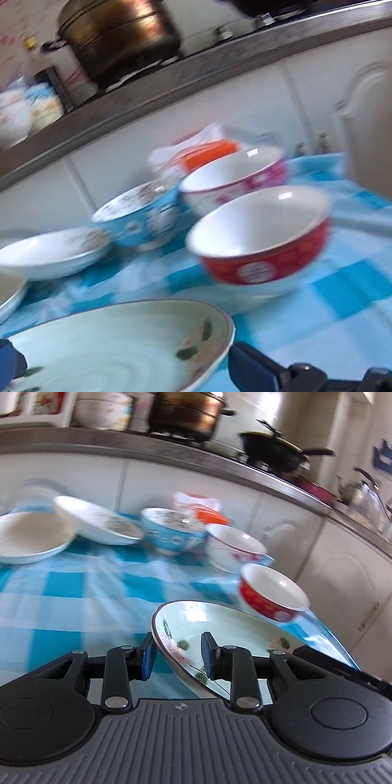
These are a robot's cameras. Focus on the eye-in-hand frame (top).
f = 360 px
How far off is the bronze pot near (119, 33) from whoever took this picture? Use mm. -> I'd say 656 millimeters.
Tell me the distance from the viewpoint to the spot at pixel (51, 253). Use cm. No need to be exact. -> 48 centimeters, roughly.
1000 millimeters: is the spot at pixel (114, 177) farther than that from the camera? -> Nope
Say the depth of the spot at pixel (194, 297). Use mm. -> About 270 millimeters.
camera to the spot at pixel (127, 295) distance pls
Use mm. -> It's 312 millimeters away.
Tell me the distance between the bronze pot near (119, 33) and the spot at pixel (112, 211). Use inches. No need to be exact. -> Looks like 16 inches.
